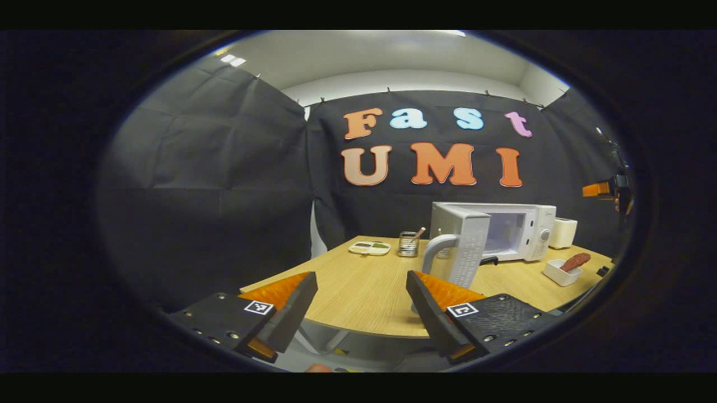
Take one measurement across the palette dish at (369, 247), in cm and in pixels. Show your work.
Actual size ≈ 16.9 cm
Edge pixels: (349, 246), (390, 249)
Size in pixels = √((390 − 349)² + (249 − 246)²) = 41 px
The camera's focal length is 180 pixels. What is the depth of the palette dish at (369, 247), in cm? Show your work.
Distance = focal length × actual size ÷ size in pixels = 180 × 16.9 ÷ 41 = 74.2 cm
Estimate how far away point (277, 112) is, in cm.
97.2
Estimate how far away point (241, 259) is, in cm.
67.6
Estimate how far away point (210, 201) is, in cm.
55.2
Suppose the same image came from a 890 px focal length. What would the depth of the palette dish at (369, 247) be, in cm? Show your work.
Distance = focal length × actual size ÷ size in pixels = 890 × 16.9 ÷ 41 = 366.9 cm
